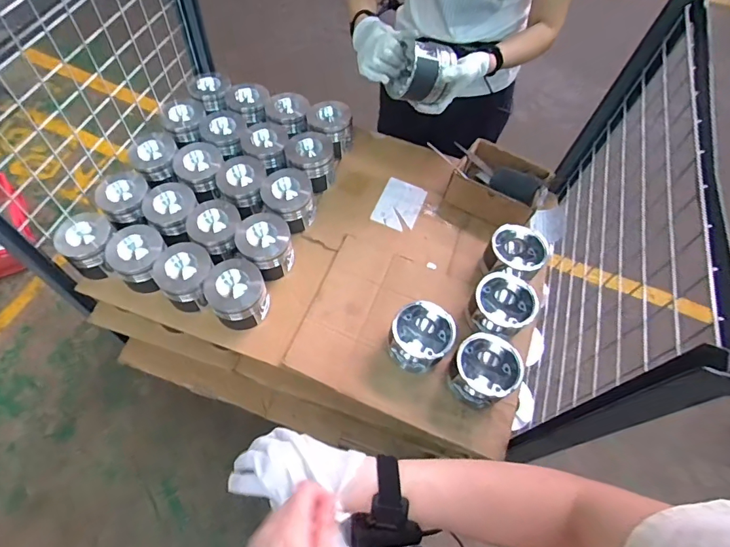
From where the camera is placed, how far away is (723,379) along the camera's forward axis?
0.406 meters

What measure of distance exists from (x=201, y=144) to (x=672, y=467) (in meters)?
1.694

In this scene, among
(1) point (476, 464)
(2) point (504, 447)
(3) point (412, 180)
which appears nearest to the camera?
(1) point (476, 464)

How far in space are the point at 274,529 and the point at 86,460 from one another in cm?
136.0

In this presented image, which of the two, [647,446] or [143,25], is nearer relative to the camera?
[143,25]

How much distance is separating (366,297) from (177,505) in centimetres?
97.9

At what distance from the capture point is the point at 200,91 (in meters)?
1.084

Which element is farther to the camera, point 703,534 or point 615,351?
point 615,351

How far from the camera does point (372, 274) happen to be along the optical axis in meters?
0.935

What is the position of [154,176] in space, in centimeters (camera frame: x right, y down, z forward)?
(-49.8, -23.0, 98.3)

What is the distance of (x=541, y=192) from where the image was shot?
943 millimetres

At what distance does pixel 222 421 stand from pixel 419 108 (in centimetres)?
114.9

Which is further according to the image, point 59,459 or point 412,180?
point 59,459

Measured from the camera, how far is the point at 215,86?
109.6 centimetres

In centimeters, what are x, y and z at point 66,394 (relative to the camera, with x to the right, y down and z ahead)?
(-104.3, 42.1, 142.4)

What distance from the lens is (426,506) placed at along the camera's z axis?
1.385 feet

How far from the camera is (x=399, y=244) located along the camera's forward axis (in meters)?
0.983

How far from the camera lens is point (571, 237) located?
36.66 inches

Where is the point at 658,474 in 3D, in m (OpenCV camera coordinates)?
(0.931, 0.641, 1.467)

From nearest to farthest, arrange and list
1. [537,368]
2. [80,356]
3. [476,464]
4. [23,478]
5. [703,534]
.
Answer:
[703,534] → [476,464] → [537,368] → [23,478] → [80,356]

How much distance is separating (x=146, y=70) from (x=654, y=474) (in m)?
1.873

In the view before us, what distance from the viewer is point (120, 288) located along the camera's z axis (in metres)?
0.907

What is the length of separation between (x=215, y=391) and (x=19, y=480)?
83.9cm
